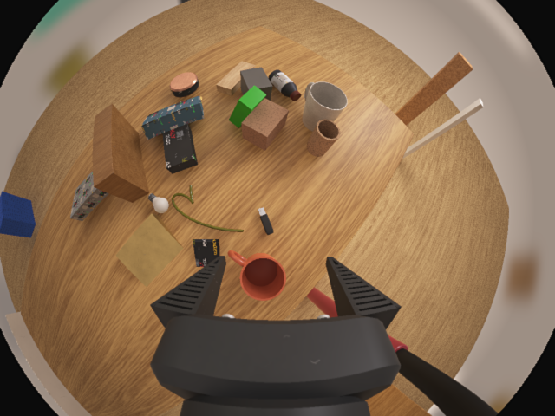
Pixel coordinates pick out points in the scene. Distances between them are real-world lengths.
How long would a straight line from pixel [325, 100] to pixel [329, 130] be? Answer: 10.4 cm.
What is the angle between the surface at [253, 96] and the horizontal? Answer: 21 degrees.
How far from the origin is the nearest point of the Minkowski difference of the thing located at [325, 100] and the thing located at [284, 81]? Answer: 1.2 cm.
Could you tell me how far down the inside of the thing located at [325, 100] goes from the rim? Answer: 10.2 cm.
